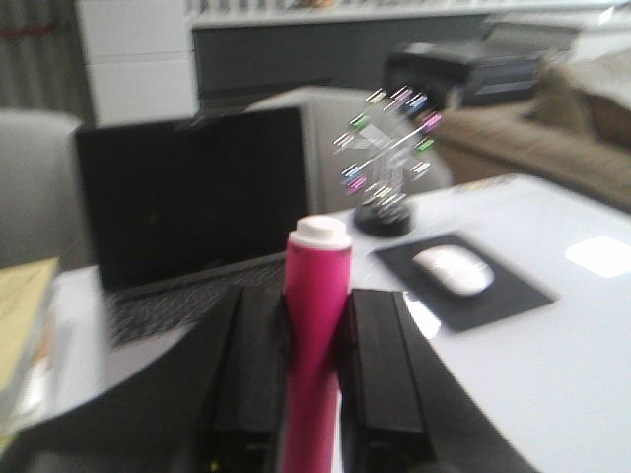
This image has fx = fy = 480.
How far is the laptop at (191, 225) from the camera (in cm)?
63.1
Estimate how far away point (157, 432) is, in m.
0.063
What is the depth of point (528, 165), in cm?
138.6
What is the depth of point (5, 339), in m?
0.452
